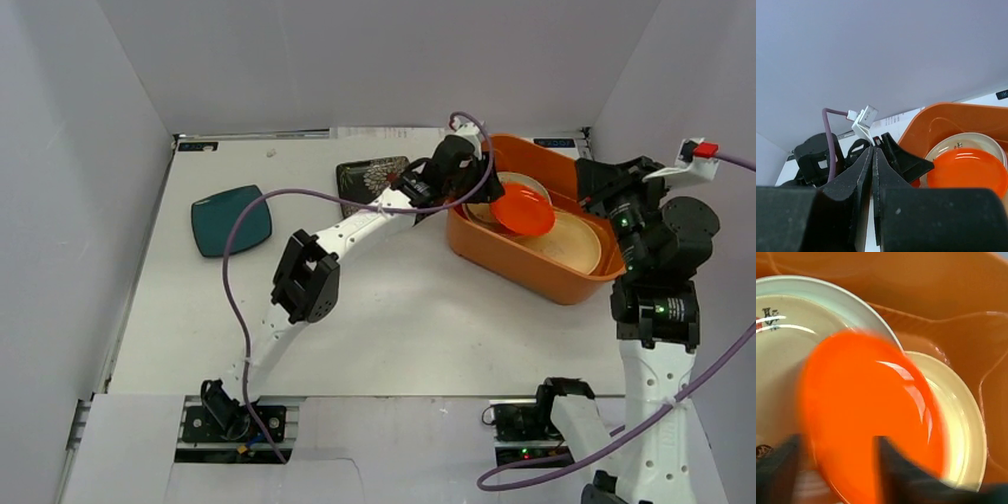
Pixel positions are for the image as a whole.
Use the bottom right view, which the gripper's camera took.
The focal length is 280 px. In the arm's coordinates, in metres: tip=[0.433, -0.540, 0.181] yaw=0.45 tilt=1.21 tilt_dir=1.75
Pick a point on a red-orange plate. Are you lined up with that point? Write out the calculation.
Red-orange plate: pixel (868, 414)
Where the gripper would land, going straight down: (804, 447)
Error right in the image ≈ 0.050 m
Error up in the image ≈ 0.028 m
Image right, in the arm's axes = (cos(yaw), sin(yaw)) = (cos(0.45), sin(0.45)) = (0.900, 0.435)
Image up, in the arm's axes = (-sin(yaw), cos(yaw)) = (-0.435, 0.900)
Move = error right × image right + error up × image up = 0.050 × (0.900, 0.435) + 0.028 × (-0.435, 0.900) = (0.033, 0.047) m
Goal = tip + move = (0.433, -0.540) + (0.033, 0.047) = (0.466, -0.493) m
Length of the move = √(0.033² + 0.047²) = 0.057 m
Lined up (within 0.02 m)? 0.057 ≥ 0.02, so no
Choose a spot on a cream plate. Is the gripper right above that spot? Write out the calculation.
Cream plate: pixel (960, 421)
Where the gripper would land, going straight down: (804, 447)
Error right in the image ≈ 0.221 m
Error up in the image ≈ 0.046 m
Image right, in the arm's axes = (cos(yaw), sin(yaw)) = (cos(0.45), sin(0.45)) = (0.900, 0.435)
Image up, in the arm's axes = (-sin(yaw), cos(yaw)) = (-0.435, 0.900)
Move = error right × image right + error up × image up = 0.221 × (0.900, 0.435) + 0.046 × (-0.435, 0.900) = (0.179, 0.138) m
Goal = tip + move = (0.433, -0.540) + (0.179, 0.138) = (0.612, -0.402) m
Length of the move = √(0.179² + 0.138²) = 0.226 m
Lined up (within 0.02 m)? 0.226 ≥ 0.02, so no
